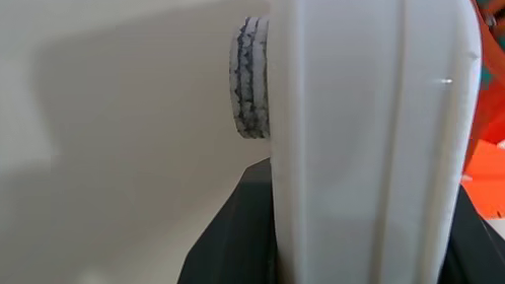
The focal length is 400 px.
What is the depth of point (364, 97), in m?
0.057
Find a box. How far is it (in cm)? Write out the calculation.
Pixel: (371, 149)
Opposite edges: (273, 175), (460, 175)
Size in pixels = 460 - 273 = 187 px
Real size ≈ 2.8 cm
Depth = focal length · real size / size in pixels = 400 · 2.8 / 187 = 6.0 cm
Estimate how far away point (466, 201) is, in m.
0.074
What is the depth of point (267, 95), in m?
0.066
